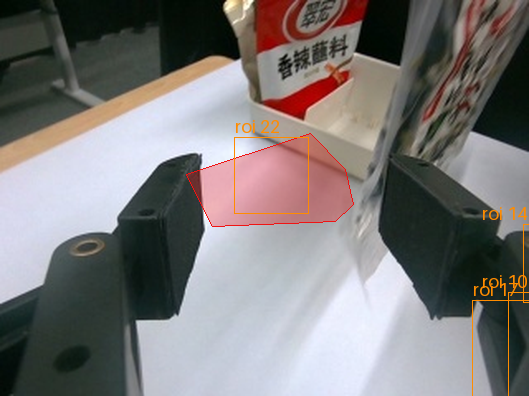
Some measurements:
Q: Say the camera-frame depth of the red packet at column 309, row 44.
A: 42.3cm
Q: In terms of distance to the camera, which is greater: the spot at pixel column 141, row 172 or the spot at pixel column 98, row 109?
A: the spot at pixel column 98, row 109
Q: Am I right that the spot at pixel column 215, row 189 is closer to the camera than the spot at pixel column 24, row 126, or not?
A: yep
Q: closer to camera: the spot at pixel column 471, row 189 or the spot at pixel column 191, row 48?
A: the spot at pixel column 471, row 189
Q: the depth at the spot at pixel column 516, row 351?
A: 6.5cm
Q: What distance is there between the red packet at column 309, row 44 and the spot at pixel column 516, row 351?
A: 41.5cm
